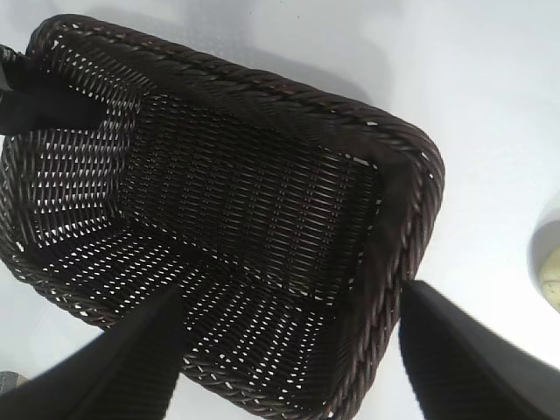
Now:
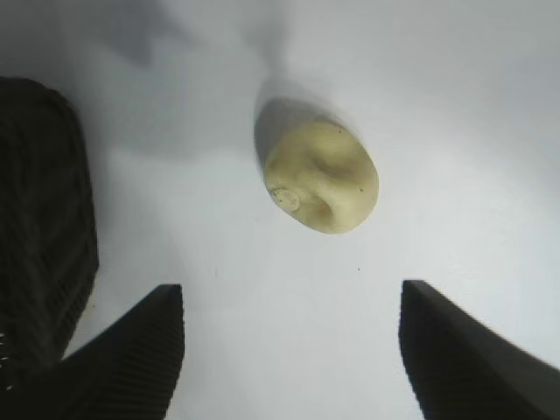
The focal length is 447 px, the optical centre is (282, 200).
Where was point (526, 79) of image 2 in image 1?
out of view
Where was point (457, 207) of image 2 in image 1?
out of view
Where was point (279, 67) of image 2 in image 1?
out of view
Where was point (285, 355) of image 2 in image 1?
out of view
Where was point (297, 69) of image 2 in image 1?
out of view
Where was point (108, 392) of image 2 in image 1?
on the gripper
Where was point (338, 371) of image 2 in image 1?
out of view
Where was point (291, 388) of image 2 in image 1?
out of view
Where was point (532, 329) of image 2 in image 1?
out of view
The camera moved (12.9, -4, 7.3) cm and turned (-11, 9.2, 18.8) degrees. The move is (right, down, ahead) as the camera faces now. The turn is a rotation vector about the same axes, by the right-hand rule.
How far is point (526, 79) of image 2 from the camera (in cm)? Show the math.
In image 1: out of view, so can't triangulate
Depth by eye ≈ 24.1 cm
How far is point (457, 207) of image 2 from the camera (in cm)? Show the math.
In image 1: out of view, so can't triangulate
Depth by eye ≈ 25.9 cm
